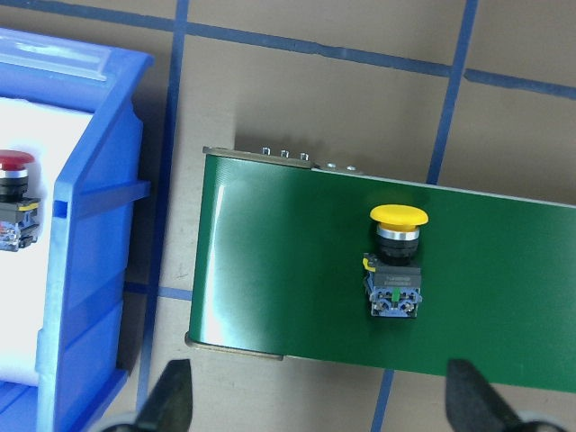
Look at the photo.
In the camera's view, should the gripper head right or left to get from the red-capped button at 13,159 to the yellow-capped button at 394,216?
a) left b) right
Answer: b) right
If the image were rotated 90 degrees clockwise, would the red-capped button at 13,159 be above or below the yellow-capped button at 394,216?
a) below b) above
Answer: b) above
